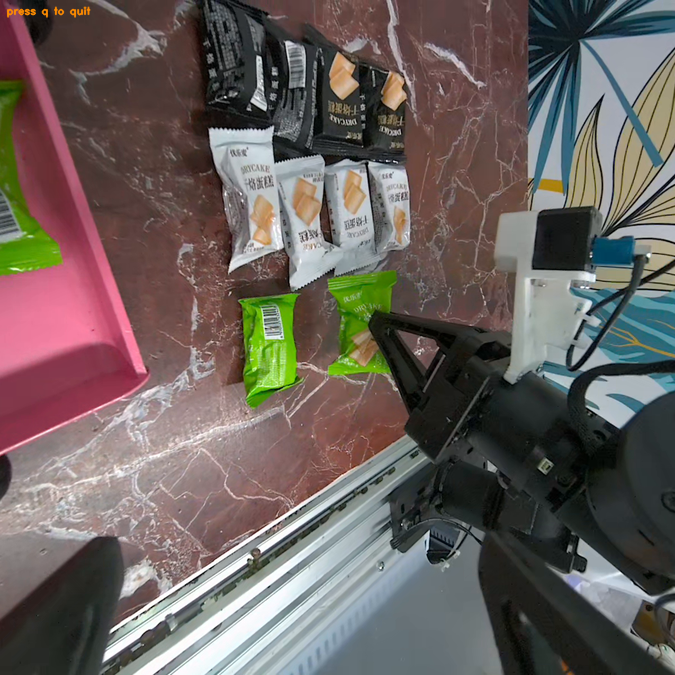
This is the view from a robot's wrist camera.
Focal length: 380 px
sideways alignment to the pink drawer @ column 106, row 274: 9.7 centimeters to the left
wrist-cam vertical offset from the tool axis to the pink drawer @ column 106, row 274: 2.8 centimeters up
